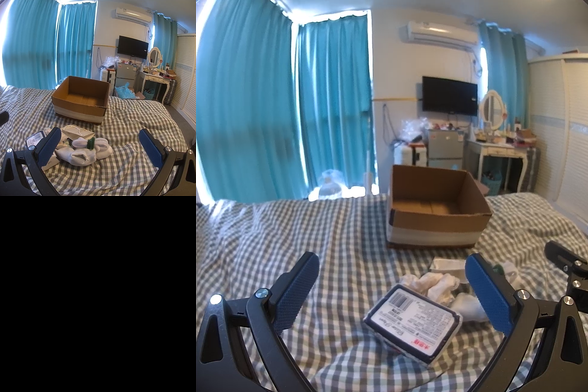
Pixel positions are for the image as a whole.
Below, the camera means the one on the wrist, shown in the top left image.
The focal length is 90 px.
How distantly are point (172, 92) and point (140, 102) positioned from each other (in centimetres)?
197.9

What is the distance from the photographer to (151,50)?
168.4cm

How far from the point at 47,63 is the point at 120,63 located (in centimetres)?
148.8

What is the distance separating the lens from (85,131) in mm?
309

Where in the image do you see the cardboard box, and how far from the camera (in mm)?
[80, 100], 483 mm

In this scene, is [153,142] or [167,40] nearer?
[153,142]

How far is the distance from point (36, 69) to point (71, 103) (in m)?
1.546

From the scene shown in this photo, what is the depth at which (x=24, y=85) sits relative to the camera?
111.0 cm

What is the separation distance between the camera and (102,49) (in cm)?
187.1

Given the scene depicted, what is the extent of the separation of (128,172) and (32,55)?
1.784 meters

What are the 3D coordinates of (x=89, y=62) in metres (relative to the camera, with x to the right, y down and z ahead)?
(-0.206, -0.848, 2.094)

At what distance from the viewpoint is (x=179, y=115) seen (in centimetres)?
152.8

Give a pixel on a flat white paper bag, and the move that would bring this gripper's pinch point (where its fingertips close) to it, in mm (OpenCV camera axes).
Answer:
(76, 132), offset (-76, 71, 161)

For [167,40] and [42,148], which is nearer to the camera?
[42,148]

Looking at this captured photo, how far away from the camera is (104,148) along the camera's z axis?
9.37 inches

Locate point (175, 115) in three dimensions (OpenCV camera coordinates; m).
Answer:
(1.755, 0.375, 1.525)

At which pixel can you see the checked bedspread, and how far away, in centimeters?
(131, 120), 37.9 centimeters

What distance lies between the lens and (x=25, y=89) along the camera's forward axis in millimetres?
542

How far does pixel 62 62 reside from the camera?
2034mm

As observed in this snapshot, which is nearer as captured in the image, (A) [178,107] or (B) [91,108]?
(B) [91,108]
